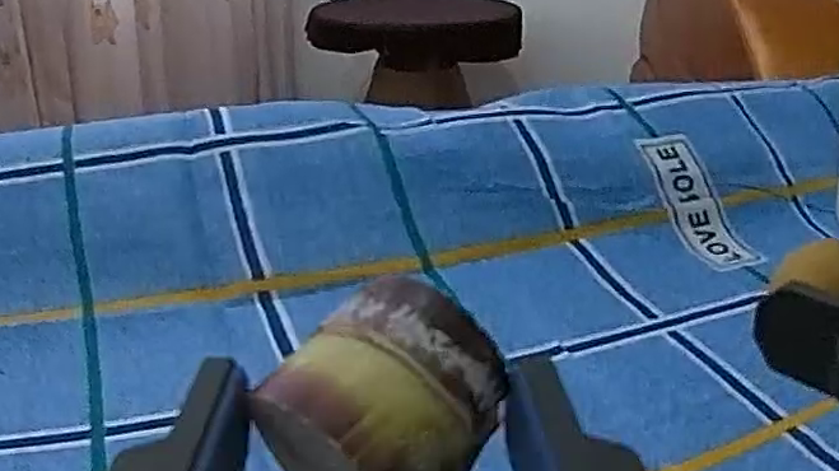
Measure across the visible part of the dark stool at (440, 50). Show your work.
True span ≈ 55.3 cm
Edge pixels: (315, 46), (517, 53)
Span in the image = √((517 - 315)² + (53 - 46)²) = 202 px
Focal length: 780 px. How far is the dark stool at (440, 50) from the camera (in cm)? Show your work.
Depth = focal length · true span / span in the image = 780 · 55.3 / 202 = 213.5 cm
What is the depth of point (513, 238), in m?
0.376
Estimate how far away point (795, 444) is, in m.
0.235
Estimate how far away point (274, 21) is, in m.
2.421
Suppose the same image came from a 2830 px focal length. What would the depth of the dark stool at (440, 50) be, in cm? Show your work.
Depth = focal length · true span / span in the image = 2830 · 55.3 / 202 = 774.7 cm
